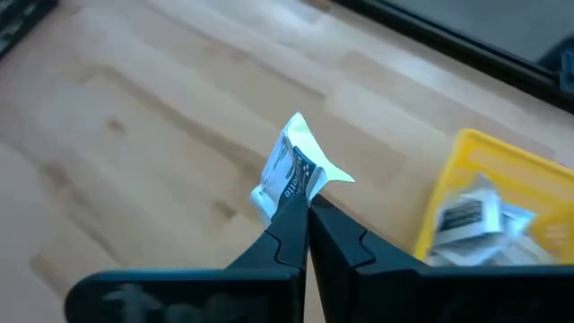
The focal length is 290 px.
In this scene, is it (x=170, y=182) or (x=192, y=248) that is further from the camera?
(x=170, y=182)

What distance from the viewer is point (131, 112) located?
11.52 inches

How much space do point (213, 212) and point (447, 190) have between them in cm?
18.7

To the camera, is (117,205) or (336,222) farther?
(117,205)

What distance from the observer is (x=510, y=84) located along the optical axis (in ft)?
1.00

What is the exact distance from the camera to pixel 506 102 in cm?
29.7

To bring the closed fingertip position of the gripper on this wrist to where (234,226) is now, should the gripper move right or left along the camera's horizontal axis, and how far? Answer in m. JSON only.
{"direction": "left", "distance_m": 0.053}

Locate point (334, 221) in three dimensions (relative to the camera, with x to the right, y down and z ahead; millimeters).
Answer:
(14, 17, 82)

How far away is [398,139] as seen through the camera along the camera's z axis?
10.97 inches

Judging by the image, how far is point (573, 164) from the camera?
0.27 metres

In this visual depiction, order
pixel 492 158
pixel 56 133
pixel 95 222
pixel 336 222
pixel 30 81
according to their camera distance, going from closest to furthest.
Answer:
pixel 336 222
pixel 492 158
pixel 95 222
pixel 56 133
pixel 30 81

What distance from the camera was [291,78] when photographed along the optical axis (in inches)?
12.20

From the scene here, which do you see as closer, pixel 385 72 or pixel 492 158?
pixel 492 158

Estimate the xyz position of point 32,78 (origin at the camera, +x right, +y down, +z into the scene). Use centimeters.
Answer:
(-27.3, -8.8, 31.2)

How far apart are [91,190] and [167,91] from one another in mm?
119

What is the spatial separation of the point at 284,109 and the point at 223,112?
6.1 cm

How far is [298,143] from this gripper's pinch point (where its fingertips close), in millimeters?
32

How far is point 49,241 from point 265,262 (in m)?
0.27

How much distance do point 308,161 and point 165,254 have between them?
0.17 metres

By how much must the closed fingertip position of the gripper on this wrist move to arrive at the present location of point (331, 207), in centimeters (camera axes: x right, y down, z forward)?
(0.4, -0.4, -1.7)

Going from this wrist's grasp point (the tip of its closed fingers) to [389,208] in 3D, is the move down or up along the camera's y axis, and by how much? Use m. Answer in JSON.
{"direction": "down", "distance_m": 0.023}

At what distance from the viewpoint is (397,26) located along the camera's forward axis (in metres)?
0.34

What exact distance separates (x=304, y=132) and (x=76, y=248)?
0.735 feet

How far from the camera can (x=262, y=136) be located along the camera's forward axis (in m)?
0.28

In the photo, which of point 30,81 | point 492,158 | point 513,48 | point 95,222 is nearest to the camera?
point 492,158

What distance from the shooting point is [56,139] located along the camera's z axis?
0.28 meters

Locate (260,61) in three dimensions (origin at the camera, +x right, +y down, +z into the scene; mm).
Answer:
(-28, -109, 320)
